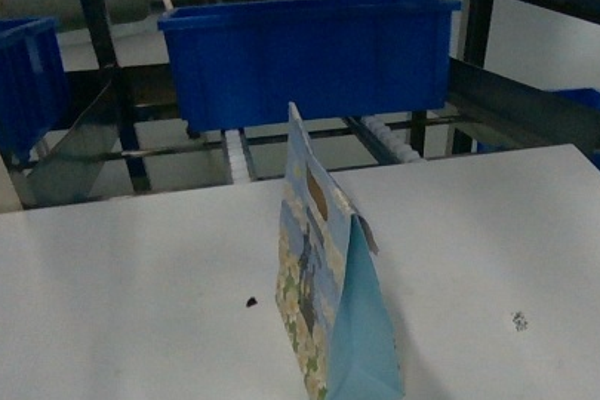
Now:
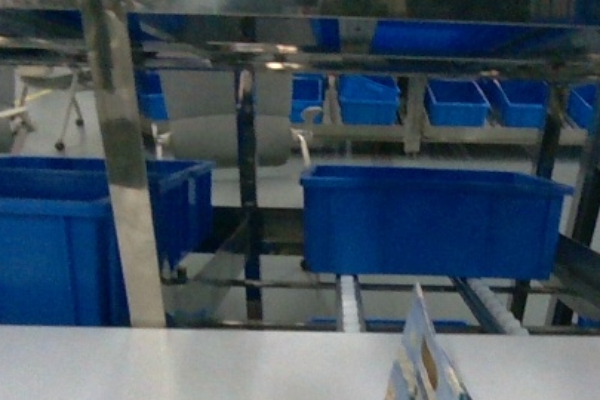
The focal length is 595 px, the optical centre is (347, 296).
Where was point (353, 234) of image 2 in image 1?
[229, 82]
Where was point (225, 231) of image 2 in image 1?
[87, 99]
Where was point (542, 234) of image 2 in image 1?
[433, 56]
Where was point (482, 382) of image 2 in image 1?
[382, 215]
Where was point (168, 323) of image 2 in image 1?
[25, 205]
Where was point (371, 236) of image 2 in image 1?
[250, 81]
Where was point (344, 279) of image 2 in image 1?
[229, 134]
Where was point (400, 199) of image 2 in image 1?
[275, 34]
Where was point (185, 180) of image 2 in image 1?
[21, 39]
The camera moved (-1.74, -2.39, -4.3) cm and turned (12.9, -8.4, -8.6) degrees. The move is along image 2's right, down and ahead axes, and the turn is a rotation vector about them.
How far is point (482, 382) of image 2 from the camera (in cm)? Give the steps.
Same point in image 1: (382, 215)
Lens distortion: small
Corrected for the turn = (382, 215) rotated by (-12.9, 8.4, 8.6) degrees = (472, 362)
Parallax in y = 362 - 382 = -20 px
Pixels from centre = 362 - 296 = 66 px
Depth = (focal length * move down - pixels from centre * move ahead) / parallax = (595 * (-2.39) - 66 * (-4.3)) / (-20) = (-1422.05 - (-283.8)) / (-20) = -1138.25 / (-20) = 56.9 cm
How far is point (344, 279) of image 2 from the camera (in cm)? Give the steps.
Same point in image 1: (229, 134)
Lens distortion: small
Corrected for the turn = (229, 134) rotated by (-12.9, 8.4, 8.6) degrees = (335, 264)
Parallax in y = 264 - 279 = -15 px
Pixels from centre = 264 - 296 = -32 px
Depth = (focal length * move down - pixels from centre * move ahead) / parallax = (595 * (-2.39) - (-32) * (-4.3)) / (-15) = (-1422.05 - 137.6) / (-15) = -1559.65 / (-15) = 104.0 cm
